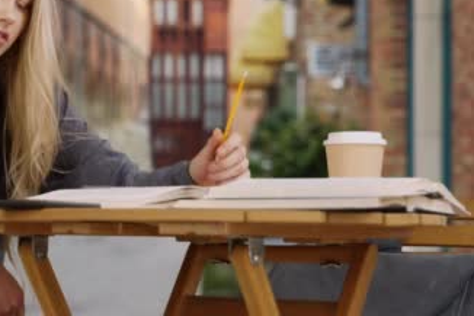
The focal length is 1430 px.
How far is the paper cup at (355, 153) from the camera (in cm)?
205.3
